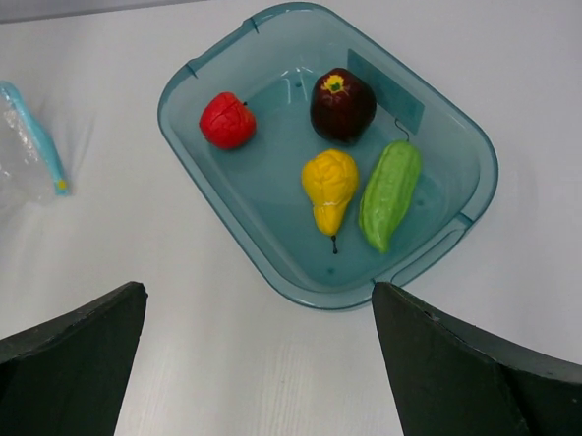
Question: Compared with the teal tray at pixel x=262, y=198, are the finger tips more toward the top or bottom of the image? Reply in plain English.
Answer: The finger tips are closer to the bottom edge than the teal tray at pixel x=262, y=198.

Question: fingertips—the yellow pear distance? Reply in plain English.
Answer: Estimated at 27.8cm.

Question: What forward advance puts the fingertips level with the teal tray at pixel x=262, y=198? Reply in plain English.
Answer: About 26.6cm.

